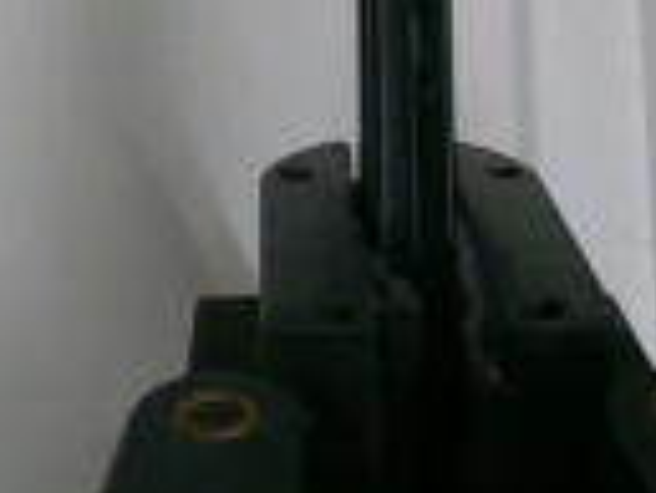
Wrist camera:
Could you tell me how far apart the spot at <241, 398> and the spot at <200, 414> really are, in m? 0.003
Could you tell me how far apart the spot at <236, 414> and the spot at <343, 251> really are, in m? 0.021
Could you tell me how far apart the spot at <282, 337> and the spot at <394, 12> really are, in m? 0.030
